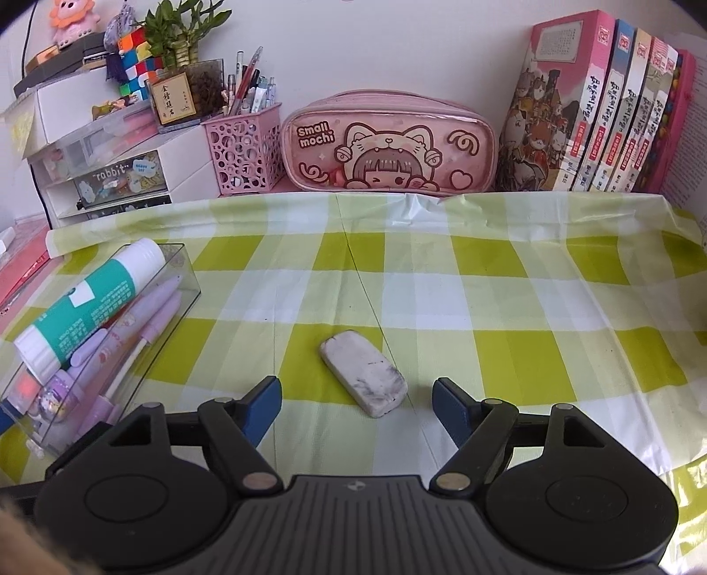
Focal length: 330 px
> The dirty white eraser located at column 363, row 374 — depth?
6.3 inches
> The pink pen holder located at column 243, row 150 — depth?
13.0 inches
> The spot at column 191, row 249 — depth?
11.0 inches
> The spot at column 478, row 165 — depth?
11.9 inches
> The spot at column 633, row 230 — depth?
8.5 inches
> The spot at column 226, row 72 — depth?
12.4 inches
